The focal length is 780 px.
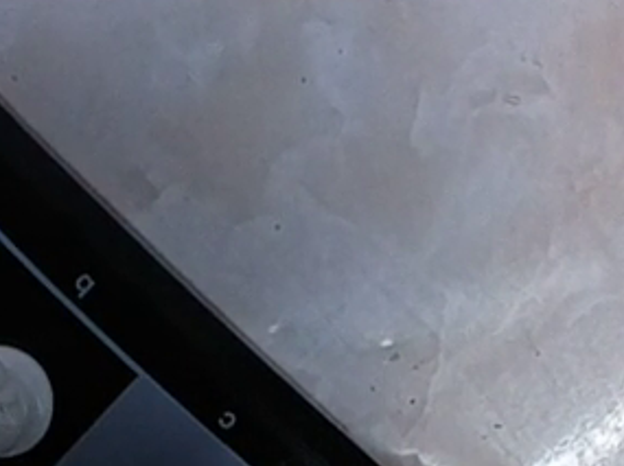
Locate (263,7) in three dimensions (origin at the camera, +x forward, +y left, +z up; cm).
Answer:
(14.2, 0.9, 4.3)

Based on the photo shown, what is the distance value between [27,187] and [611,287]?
4.51 inches

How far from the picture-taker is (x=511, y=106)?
0.490ft

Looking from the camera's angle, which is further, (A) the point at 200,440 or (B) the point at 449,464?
(B) the point at 449,464

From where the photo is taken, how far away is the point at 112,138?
0.449 ft

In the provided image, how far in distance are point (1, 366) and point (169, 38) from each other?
0.220 feet

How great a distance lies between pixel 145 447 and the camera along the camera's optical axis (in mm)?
121

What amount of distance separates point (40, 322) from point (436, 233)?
2.92 inches

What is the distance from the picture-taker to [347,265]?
14.3cm

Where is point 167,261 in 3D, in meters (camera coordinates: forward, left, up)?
(0.138, 0.026, -0.005)

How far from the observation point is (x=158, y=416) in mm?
121

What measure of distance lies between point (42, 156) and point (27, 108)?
20 mm

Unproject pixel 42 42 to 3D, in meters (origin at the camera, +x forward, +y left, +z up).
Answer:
(0.135, 0.050, 0.035)

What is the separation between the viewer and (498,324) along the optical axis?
0.148 metres

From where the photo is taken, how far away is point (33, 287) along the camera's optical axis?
4.66 inches

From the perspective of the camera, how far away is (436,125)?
0.147 metres

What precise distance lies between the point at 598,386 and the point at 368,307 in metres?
0.053

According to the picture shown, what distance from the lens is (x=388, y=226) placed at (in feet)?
0.475

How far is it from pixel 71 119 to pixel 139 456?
0.200ft
